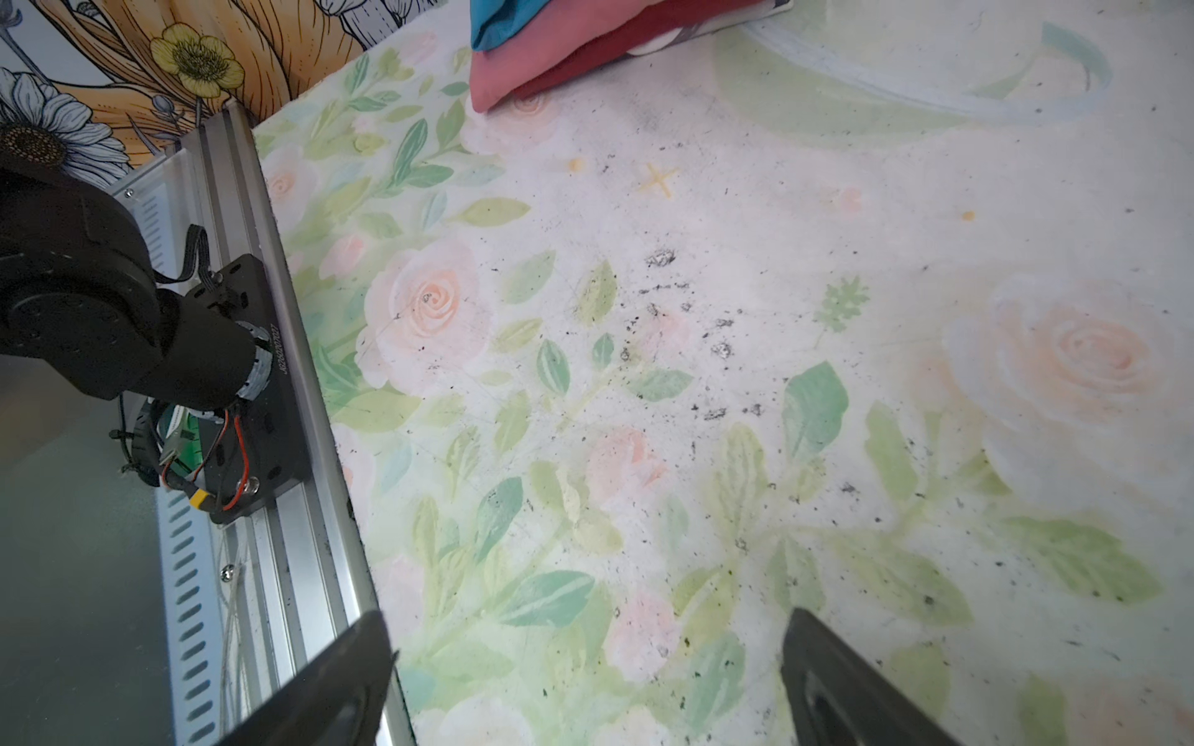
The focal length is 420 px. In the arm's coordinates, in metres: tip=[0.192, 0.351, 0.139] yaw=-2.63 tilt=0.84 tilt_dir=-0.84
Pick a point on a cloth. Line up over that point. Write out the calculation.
Cloth: pixel (603, 45)
Going straight down, the gripper lands at: (641, 589)
Offset right in the picture ~ -0.007 m
Offset up in the picture ~ 0.342 m
Picture right, in the arm's axes = (cos(yaw), sin(yaw)) = (cos(-2.63), sin(-2.63)) = (-0.872, -0.490)
Picture up, in the arm's axes = (-sin(yaw), cos(yaw)) = (0.490, -0.872)
Move = offset right * picture right + offset up * picture up = -0.007 * (-0.872, -0.490) + 0.342 * (0.490, -0.872) = (0.174, -0.295) m
Goal = tip + move = (0.192, 0.351) + (0.174, -0.295) = (0.366, 0.056) m
Distance to move = sqrt(0.174**2 + (-0.295)**2) = 0.342 m
Already lined up (within 0.02 m)? 0.342 >= 0.02, so no
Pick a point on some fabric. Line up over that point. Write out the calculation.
Fabric: pixel (752, 340)
Going straight down, the gripper lands at: (641, 589)
Offset right in the picture ~ 0.070 m
Offset up in the picture ~ 0.122 m
Picture right, in the arm's axes = (cos(yaw), sin(yaw)) = (cos(-2.63), sin(-2.63)) = (-0.872, -0.490)
Picture up, in the arm's axes = (-sin(yaw), cos(yaw)) = (0.490, -0.872)
Move = offset right * picture right + offset up * picture up = 0.070 * (-0.872, -0.490) + 0.122 * (0.490, -0.872) = (-0.001, -0.141) m
Goal = tip + move = (0.192, 0.351) + (-0.001, -0.141) = (0.191, 0.210) m
Distance to move = sqrt((-0.001)**2 + (-0.141)**2) = 0.141 m
Already lined up (within 0.02 m)? 0.141 >= 0.02, so no
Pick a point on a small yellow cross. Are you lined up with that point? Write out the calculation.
Small yellow cross: pixel (657, 177)
Going straight down, the gripper lands at: (641, 589)
Offset right in the picture ~ 0.023 m
Offset up in the picture ~ 0.244 m
Picture right, in the arm's axes = (cos(yaw), sin(yaw)) = (cos(-2.63), sin(-2.63)) = (-0.872, -0.490)
Picture up, in the arm's axes = (-sin(yaw), cos(yaw)) = (0.490, -0.872)
Move = offset right * picture right + offset up * picture up = 0.023 * (-0.872, -0.490) + 0.244 * (0.490, -0.872) = (0.100, -0.224) m
Goal = tip + move = (0.192, 0.351) + (0.100, -0.224) = (0.292, 0.127) m
Distance to move = sqrt(0.100**2 + (-0.224)**2) = 0.245 m
Lined up (within 0.02 m)? 0.245 >= 0.02, so no
